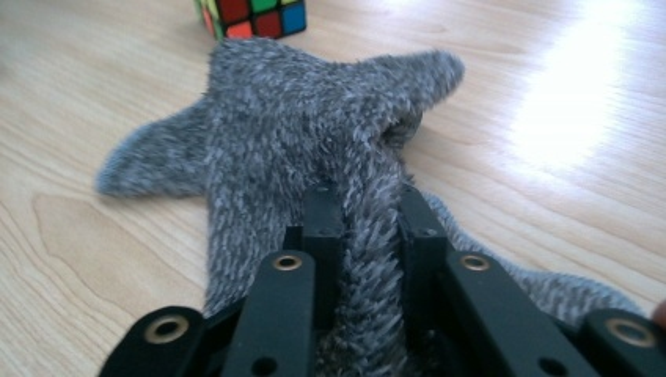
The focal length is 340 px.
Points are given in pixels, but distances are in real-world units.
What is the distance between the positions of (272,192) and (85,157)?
0.352ft

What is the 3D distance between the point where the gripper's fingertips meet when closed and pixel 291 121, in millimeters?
43

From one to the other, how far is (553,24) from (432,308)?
0.789 ft

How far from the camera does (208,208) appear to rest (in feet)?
0.426

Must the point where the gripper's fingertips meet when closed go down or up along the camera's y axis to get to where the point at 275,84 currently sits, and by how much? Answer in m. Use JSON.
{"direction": "up", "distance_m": 0.055}

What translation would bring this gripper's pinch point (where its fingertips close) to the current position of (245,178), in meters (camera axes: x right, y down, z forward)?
(-0.041, -0.012, 0.016)

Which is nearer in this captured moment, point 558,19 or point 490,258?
point 490,258

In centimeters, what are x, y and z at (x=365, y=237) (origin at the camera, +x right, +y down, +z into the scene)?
(0.8, 1.2, 8.3)

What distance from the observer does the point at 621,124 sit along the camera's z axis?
16.9 centimetres

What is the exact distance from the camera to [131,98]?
18.8cm

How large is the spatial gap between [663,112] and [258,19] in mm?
226

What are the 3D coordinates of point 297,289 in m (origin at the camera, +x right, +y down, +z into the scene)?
(-0.006, 0.019, 0.063)

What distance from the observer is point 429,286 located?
0.254 ft

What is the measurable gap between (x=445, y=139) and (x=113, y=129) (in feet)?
0.546

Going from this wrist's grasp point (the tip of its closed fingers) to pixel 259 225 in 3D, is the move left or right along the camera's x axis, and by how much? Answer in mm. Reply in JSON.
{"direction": "left", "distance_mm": 33}

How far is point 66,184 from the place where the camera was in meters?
0.152

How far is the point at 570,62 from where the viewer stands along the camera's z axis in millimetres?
201

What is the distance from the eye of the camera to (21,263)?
12.9 cm

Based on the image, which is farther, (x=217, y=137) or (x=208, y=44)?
(x=208, y=44)

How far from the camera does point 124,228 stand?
13.8cm

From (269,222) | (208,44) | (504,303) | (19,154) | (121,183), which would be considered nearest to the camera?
(504,303)

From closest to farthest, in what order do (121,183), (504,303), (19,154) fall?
(504,303)
(121,183)
(19,154)

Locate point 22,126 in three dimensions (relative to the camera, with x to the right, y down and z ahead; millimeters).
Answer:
(-160, -33, 176)

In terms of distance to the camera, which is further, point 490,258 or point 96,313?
point 96,313

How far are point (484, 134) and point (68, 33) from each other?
0.275m

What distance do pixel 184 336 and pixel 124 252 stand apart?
0.093 meters

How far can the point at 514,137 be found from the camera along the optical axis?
0.164 meters
